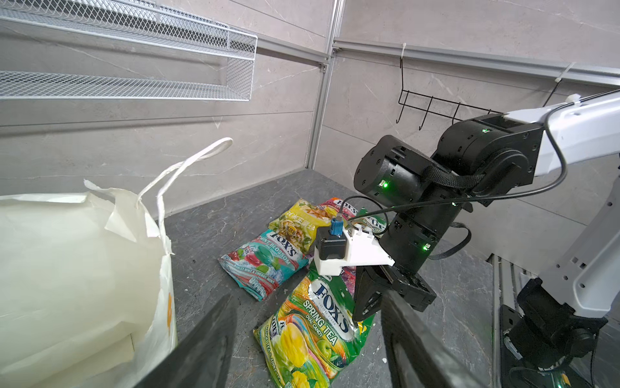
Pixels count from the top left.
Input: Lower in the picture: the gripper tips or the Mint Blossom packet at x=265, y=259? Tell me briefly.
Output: In the picture, the gripper tips appear lower than the Mint Blossom packet at x=265, y=259.
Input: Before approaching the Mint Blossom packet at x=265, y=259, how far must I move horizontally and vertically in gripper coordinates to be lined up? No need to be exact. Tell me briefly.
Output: It's 4 inches left and 10 inches down.
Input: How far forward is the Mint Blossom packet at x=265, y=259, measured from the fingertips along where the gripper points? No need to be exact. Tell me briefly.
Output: Around 11 inches forward.
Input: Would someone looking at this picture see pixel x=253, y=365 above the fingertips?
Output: No.
